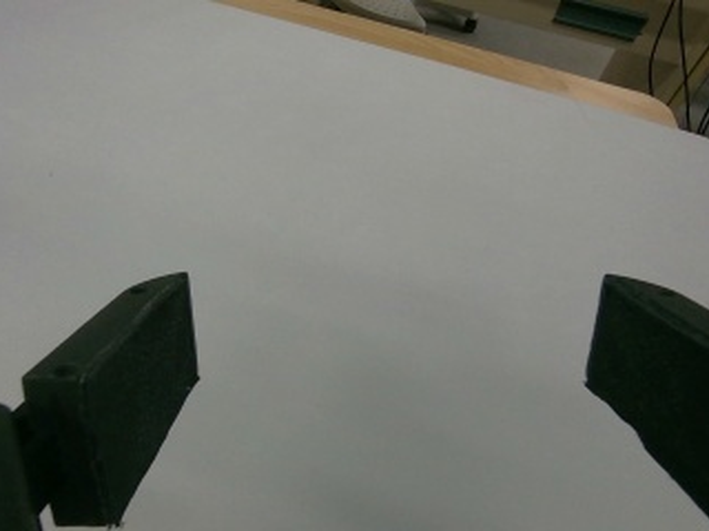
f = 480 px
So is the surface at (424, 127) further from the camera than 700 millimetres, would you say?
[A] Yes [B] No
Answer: [B] No
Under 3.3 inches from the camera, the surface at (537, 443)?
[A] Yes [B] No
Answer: [B] No
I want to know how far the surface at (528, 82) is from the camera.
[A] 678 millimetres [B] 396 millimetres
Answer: [B] 396 millimetres
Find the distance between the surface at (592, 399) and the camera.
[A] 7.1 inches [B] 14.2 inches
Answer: [A] 7.1 inches
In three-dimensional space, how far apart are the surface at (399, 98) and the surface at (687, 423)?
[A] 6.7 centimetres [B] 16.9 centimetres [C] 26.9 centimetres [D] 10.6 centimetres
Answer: [C] 26.9 centimetres
